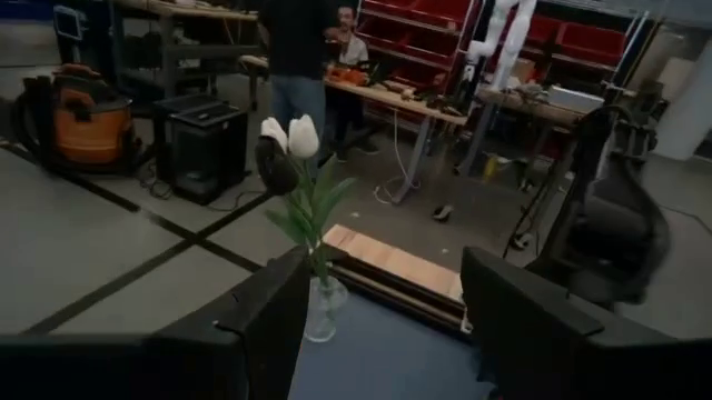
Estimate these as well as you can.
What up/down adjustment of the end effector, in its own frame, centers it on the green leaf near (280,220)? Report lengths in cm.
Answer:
Down by 10.5 cm
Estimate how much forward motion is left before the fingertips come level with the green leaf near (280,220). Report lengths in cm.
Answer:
Approximately 28.6 cm
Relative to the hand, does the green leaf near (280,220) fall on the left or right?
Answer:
Left
